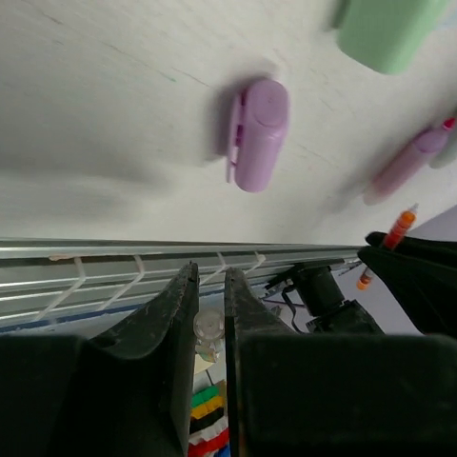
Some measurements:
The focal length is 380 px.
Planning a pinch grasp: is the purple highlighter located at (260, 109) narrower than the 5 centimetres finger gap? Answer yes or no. yes
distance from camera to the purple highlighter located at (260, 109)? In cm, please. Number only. 11.8
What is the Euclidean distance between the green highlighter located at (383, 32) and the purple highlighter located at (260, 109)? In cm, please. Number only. 4.0
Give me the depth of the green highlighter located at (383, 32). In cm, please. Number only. 10.2
